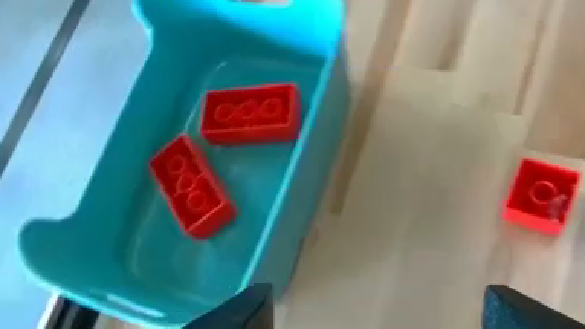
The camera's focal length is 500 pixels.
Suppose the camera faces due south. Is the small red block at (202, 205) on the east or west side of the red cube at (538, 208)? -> east
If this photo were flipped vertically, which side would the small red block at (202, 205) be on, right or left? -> left
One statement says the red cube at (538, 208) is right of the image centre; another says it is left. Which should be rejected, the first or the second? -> the second
